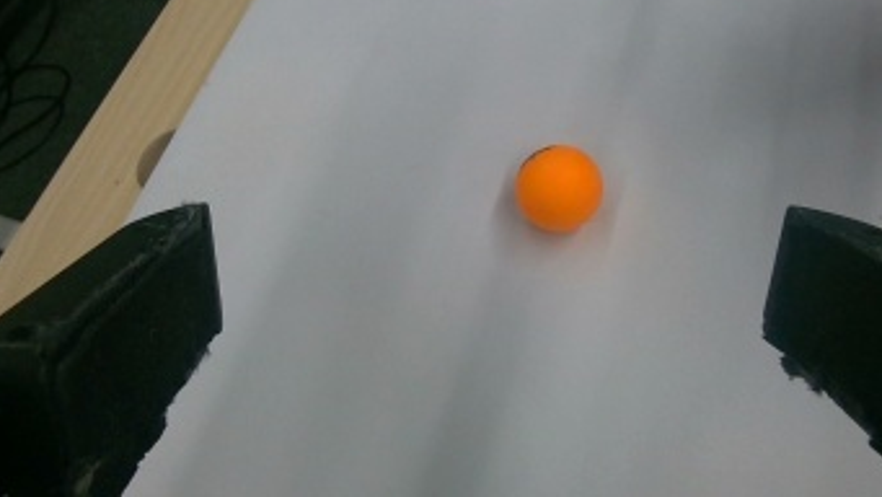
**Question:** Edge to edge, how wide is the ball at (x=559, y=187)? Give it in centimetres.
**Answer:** Something like 3.9 cm.

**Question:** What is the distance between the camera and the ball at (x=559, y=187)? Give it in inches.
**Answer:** About 9.7 in from the camera.

